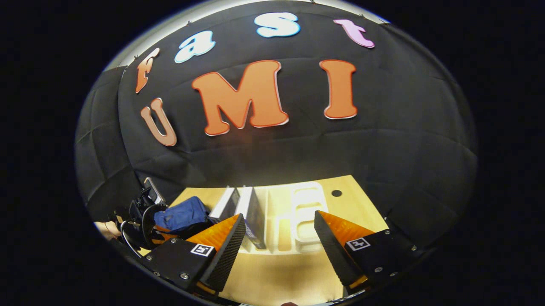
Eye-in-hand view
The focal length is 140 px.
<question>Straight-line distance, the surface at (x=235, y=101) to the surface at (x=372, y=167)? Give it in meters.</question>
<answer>0.878 m</answer>
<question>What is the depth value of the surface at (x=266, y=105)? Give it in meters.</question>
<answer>0.522 m</answer>
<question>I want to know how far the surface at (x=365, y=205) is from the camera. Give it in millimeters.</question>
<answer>506 mm</answer>
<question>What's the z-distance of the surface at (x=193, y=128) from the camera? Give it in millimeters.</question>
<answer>563 mm</answer>
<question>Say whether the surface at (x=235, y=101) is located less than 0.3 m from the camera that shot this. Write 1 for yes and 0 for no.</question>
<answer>0</answer>
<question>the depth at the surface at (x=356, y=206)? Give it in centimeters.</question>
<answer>51.6 cm</answer>
